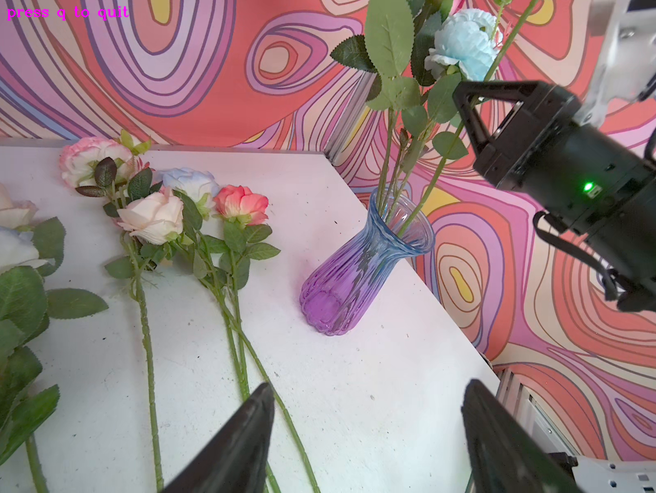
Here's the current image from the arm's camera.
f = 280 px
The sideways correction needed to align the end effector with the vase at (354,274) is 0.013 m left.
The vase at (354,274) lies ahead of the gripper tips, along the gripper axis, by 0.254 m.
